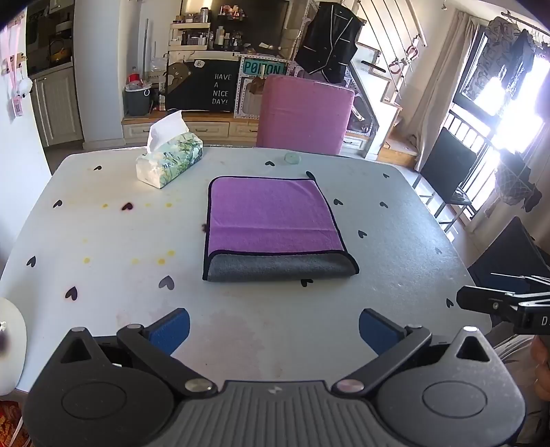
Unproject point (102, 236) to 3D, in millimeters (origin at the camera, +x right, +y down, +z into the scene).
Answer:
(-349, -29, 438)

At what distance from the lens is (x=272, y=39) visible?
1.735 m

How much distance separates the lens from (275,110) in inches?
68.09

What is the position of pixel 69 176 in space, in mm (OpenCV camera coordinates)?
(-572, -207, 527)

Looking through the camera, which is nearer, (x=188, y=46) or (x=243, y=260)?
(x=243, y=260)

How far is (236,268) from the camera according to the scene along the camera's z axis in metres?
0.438

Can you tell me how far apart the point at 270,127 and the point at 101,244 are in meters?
1.706

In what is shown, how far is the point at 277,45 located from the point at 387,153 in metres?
1.612

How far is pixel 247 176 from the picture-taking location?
2.094 ft

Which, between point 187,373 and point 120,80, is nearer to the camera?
point 187,373

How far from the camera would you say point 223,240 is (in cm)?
48.8

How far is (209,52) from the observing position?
152.0cm

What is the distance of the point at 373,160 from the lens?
2528 mm

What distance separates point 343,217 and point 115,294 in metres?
0.524

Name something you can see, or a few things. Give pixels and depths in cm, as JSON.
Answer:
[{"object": "pink chair", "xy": [304, 115], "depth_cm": 180.6}, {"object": "black chair", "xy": [450, 172], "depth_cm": 146.9}, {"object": "white table", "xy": [103, 234], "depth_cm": 44.1}, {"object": "tissue box", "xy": [170, 158], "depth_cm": 53.5}, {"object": "small pale round lid", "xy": [292, 157], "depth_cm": 72.6}, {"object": "purple towel", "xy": [272, 217], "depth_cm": 55.5}]

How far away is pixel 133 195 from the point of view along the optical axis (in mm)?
524

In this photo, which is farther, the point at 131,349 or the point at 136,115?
the point at 136,115

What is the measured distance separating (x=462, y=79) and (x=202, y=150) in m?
3.009
